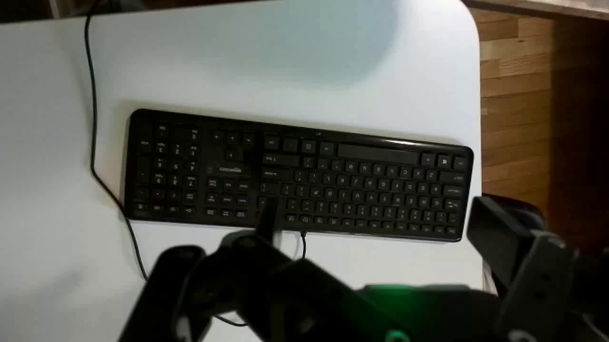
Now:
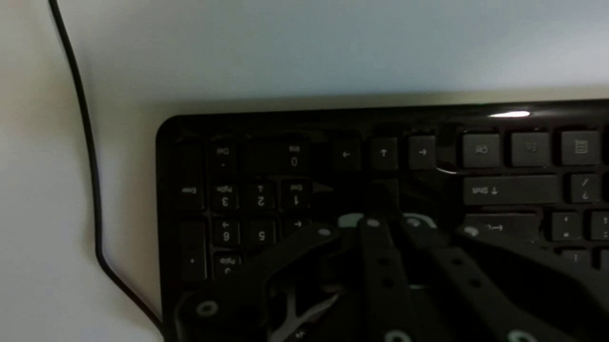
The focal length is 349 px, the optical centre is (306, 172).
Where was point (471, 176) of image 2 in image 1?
[266, 152]
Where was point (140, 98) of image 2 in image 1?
[123, 96]
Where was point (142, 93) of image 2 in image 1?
[124, 94]
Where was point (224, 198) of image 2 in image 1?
[160, 148]
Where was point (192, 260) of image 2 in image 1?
[142, 173]
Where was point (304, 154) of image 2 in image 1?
[199, 134]
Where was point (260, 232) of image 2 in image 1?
[175, 165]
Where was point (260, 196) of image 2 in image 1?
[177, 149]
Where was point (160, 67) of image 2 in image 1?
[135, 84]
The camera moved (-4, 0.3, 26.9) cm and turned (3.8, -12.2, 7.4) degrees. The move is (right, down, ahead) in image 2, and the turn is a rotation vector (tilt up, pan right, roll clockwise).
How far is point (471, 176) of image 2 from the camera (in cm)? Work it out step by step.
Same point in image 1: (266, 152)
Lens distortion: small
Without the rotation = (266, 152) rotated by (-3.8, 12.2, -7.4) degrees = (340, 176)
Shift in x = 340 − 471 = -131 px
Pixels from centre = 340 − 306 = 34 px
Depth = (focal length × move right − pixels from centre × move ahead) ÷ shift = (349 × (-4) − 34 × 26.9) ÷ (-131) = (-1396 − 914.6) ÷ (-131) = -2310.6 ÷ (-131) = 17.6 cm
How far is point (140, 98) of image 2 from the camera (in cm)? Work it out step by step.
Same point in image 1: (123, 96)
Lens distortion: small
Without the rotation = (123, 96) rotated by (-3.8, 12.2, -7.4) degrees = (205, 143)
Shift in x = 205 − 140 = 65 px
Pixels from centre = 205 − 306 = -101 px
Depth = (focal length × move right − pixels from centre × move ahead) ÷ shift = (349 × (-4) − (-101) × 26.9) ÷ 65 = (-1396 − (-2716.9)) ÷ 65 = 1320.9 ÷ 65 = 20.3 cm
